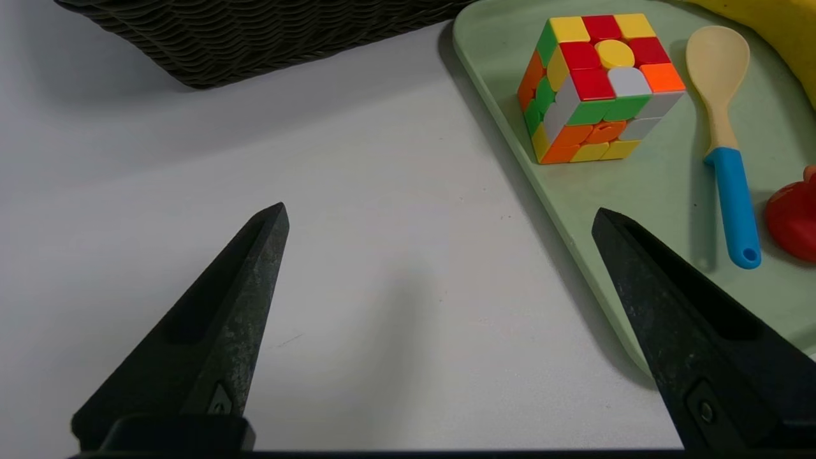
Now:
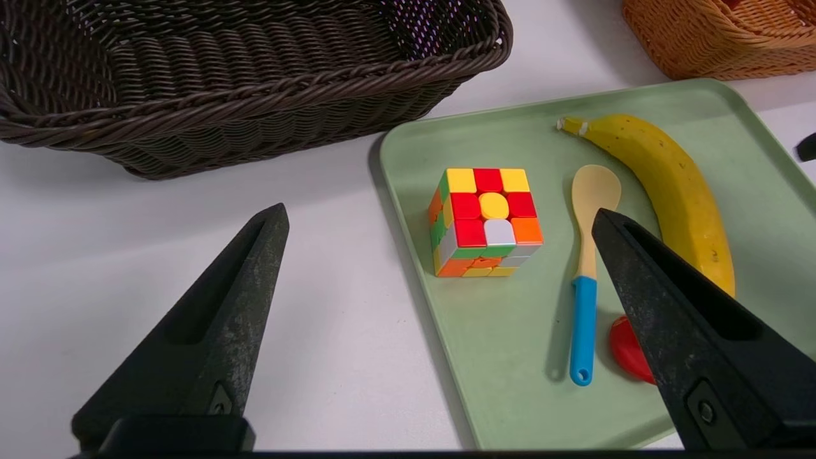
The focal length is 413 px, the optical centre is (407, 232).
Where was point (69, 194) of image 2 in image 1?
[115, 112]
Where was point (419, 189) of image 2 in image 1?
[504, 74]
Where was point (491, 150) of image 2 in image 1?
hidden
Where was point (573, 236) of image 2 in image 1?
[695, 111]
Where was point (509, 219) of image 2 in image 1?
[637, 67]
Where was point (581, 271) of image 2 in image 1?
[718, 143]
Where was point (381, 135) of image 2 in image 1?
[449, 22]
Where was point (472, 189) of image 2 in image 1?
[584, 37]
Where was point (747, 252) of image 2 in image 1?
out of view
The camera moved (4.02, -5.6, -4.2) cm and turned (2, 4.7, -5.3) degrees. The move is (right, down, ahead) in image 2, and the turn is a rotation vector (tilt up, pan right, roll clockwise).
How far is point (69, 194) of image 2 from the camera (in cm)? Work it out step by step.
Match in image 1: (115, 112)
Lens distortion: small
With the camera's turn undone = (115, 112) rotated by (-2, -4.7, 5.3) degrees = (77, 91)
Parallax in y = 91 − 194 = -103 px
Pixels from centre = 91 − 232 = -141 px
Depth = (focal length × move down − pixels from centre × move ahead) ÷ parallax = (413 × (-5.6) − (-141) × (-4.2)) ÷ (-103) = (-2312.8 − 592.2) ÷ (-103) = -2905 ÷ (-103) = 28.2 cm
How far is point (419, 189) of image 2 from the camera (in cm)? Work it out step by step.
Match in image 1: (504, 74)
Lens distortion: small
With the camera's turn undone = (504, 74) rotated by (-2, -4.7, 5.3) degrees = (481, 101)
Parallax in y = 101 − 189 = -88 px
Pixels from centre = 101 − 232 = -131 px
Depth = (focal length × move down − pixels from centre × move ahead) ÷ parallax = (413 × (-5.6) − (-131) × (-4.2)) ÷ (-88) = (-2312.8 − 550.2) ÷ (-88) = -2863 ÷ (-88) = 32.5 cm
